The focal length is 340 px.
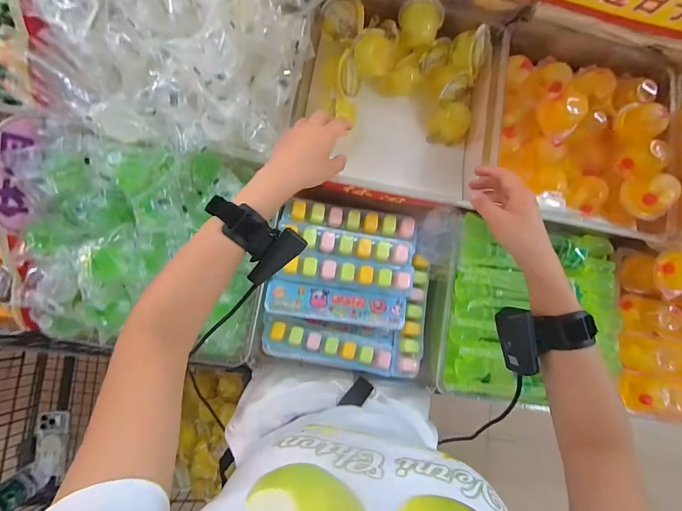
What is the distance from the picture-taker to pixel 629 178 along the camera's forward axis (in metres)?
0.54

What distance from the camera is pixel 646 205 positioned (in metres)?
0.52

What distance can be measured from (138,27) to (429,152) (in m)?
0.43

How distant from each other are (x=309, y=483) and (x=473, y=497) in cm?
12.2

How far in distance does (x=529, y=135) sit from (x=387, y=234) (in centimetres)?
28.4

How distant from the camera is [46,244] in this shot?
41.9 cm

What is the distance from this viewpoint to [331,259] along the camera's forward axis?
1.821 feet

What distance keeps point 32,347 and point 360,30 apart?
0.96 metres

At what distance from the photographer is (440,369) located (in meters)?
0.55

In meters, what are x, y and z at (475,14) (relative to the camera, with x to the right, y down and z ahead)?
(0.206, -0.369, 0.528)

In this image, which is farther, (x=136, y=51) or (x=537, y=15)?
(x=537, y=15)

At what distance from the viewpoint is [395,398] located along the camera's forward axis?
1.716 ft

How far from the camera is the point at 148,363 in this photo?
28.1 cm

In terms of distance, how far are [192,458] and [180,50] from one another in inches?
31.52

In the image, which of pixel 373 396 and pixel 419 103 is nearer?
pixel 373 396

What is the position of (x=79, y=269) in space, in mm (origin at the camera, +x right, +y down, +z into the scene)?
(-319, 18, 420)

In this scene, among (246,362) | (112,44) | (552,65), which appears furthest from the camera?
(552,65)

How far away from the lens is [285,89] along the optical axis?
0.46 meters

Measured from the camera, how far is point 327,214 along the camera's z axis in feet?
1.83

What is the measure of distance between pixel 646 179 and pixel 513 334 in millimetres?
374

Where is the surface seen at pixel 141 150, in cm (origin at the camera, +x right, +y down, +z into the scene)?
(-24.9, -13.1, 43.1)

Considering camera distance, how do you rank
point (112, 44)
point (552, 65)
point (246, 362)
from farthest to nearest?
point (552, 65) → point (246, 362) → point (112, 44)

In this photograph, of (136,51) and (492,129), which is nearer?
(136,51)
